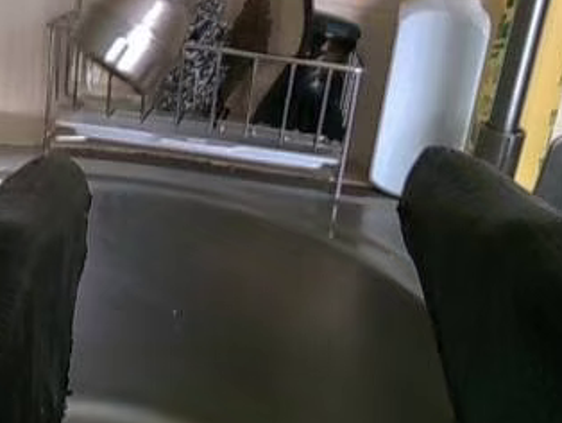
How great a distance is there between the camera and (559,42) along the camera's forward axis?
0.45 metres

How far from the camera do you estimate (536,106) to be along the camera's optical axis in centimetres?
46.4

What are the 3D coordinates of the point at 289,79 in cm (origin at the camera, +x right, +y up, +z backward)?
(0.4, 8.0, -43.9)

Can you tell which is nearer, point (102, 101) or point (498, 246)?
point (498, 246)

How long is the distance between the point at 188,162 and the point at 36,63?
14.6 cm

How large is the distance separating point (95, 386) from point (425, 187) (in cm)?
40.6

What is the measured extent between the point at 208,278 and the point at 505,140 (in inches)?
7.37

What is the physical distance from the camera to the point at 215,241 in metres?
0.45

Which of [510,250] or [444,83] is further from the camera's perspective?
[444,83]

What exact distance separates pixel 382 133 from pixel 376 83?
0.134ft

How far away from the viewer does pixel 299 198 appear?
0.46 meters

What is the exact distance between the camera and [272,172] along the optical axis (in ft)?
1.54

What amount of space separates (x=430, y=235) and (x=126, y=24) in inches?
7.31

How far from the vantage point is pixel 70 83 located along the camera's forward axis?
47.0cm

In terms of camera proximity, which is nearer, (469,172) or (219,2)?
(469,172)

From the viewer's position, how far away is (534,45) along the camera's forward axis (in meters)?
0.38

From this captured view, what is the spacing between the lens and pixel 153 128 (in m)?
0.46

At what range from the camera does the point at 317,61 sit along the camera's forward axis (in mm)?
433

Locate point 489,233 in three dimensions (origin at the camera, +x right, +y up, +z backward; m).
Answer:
(0.021, -0.002, -0.080)

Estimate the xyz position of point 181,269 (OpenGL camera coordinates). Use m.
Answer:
(-0.062, -0.035, -0.450)

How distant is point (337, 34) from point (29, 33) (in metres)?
0.22
